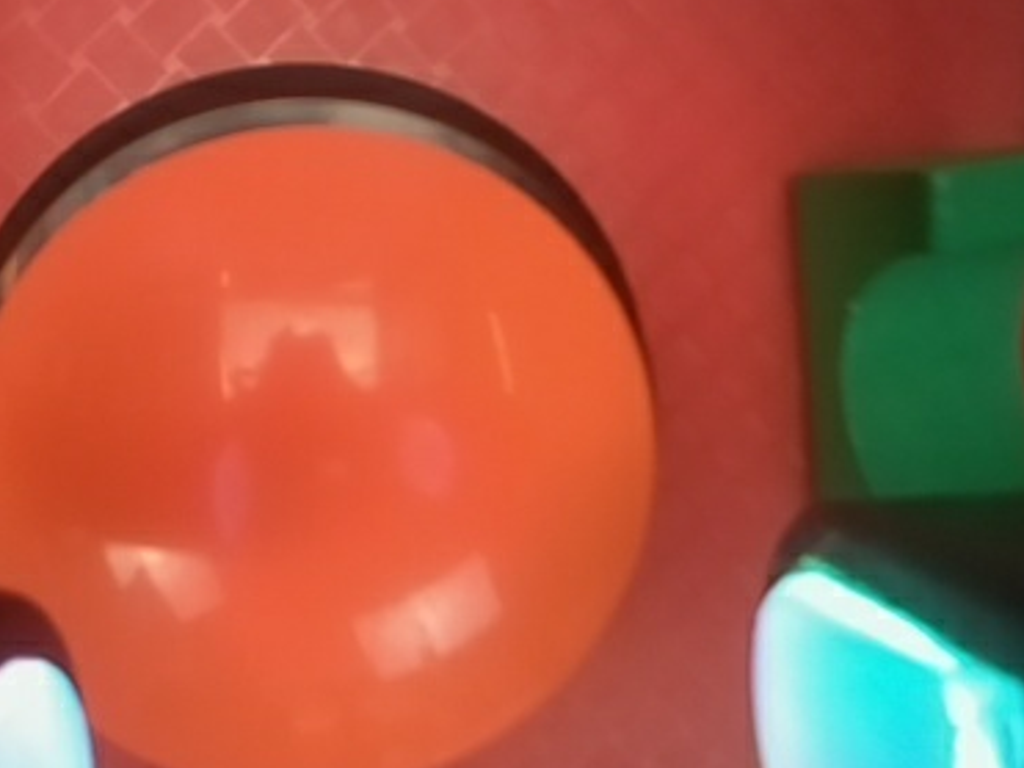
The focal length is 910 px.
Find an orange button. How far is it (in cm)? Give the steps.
Location: (304, 473)
Opposite edges: (110, 192), (520, 717)
Span in pixels = √((520 − 110)² + (717 − 192)²) = 666 px
Actual span ≈ 7.2 cm
Distance from the camera = focal length × actual span ÷ span in pixels = 910 × 7.2 ÷ 666 = 9.8 cm
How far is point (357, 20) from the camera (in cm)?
12.2
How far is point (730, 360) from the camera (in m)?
0.138
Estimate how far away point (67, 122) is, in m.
0.117
